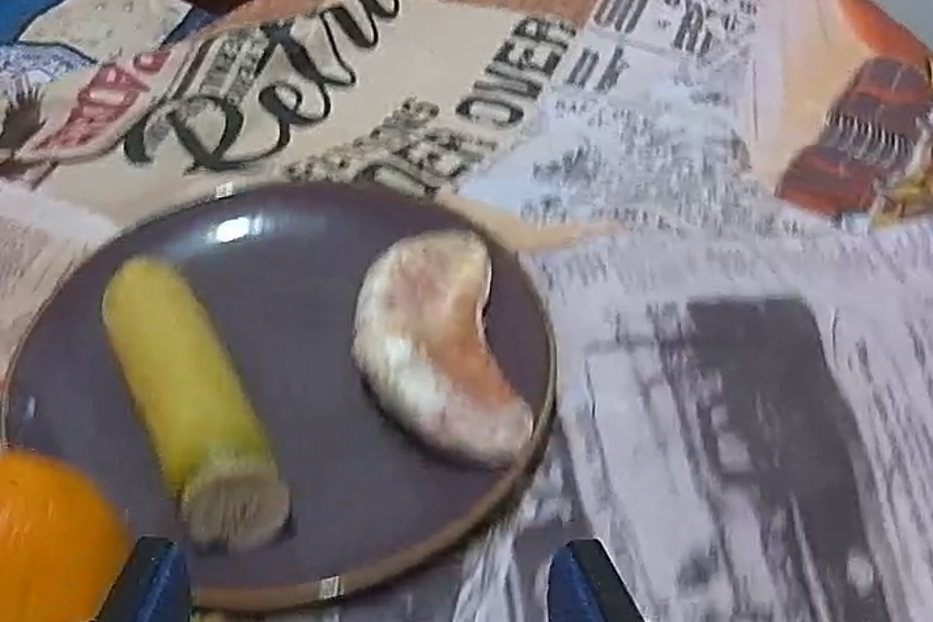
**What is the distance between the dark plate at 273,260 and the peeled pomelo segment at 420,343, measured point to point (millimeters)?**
approximately 88 mm

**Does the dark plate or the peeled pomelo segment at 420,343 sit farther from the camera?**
the dark plate

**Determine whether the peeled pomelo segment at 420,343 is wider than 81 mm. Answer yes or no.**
no

